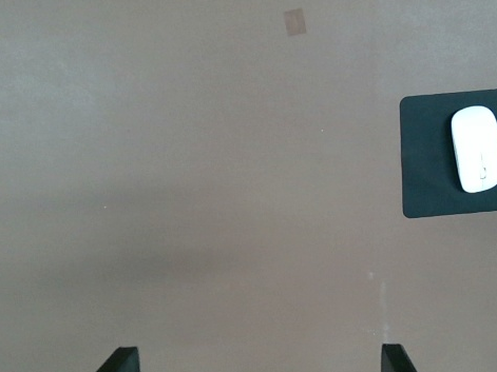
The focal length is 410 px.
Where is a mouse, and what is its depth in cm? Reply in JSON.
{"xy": [476, 148], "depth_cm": 51.8}
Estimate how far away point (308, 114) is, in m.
0.528
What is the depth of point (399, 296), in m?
0.587
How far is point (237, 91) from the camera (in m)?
0.520
